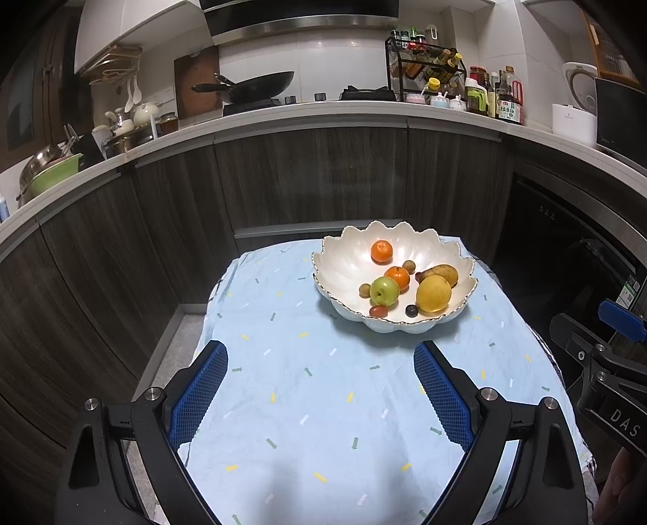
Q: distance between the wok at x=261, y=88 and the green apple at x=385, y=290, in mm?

roughly 841 millimetres

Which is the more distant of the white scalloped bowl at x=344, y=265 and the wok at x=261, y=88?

the wok

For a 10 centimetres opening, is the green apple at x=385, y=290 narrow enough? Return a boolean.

true

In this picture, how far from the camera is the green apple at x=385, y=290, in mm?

roughly 374 millimetres

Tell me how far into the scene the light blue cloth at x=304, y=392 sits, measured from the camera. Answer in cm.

roughly 29 centimetres

